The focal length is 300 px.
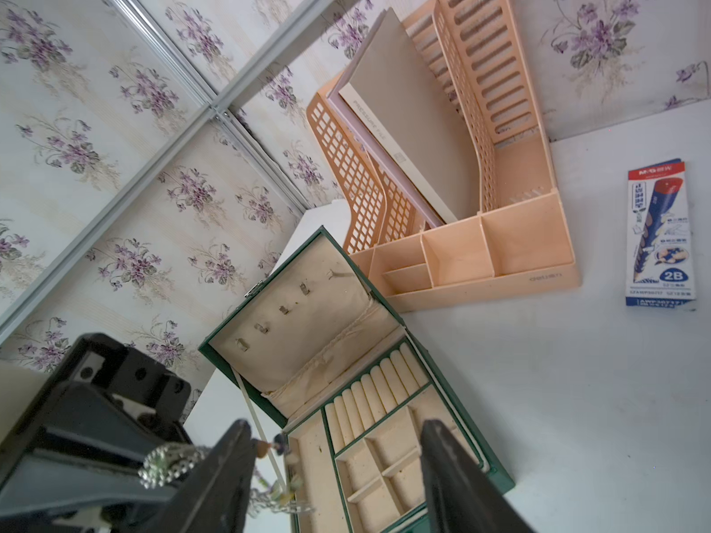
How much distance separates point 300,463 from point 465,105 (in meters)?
0.521

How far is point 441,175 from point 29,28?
0.824 m

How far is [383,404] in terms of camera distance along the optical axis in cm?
36.3

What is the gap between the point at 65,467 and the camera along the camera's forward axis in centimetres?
11.1

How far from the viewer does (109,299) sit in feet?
2.032

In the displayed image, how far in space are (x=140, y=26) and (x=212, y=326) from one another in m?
0.697

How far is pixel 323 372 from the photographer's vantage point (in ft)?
1.370

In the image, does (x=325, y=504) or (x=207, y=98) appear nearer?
(x=325, y=504)

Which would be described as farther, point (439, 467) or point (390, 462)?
point (390, 462)

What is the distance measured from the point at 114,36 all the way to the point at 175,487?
0.903 meters

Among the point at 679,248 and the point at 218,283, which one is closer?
the point at 679,248

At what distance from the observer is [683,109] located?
0.443 meters

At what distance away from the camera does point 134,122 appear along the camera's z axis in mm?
656

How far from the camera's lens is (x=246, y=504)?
0.089 meters

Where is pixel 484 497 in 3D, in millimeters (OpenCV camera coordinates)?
(27, 46, 66)

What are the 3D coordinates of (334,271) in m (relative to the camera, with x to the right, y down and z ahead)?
(-0.029, 0.006, 0.397)

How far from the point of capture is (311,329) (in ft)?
1.360
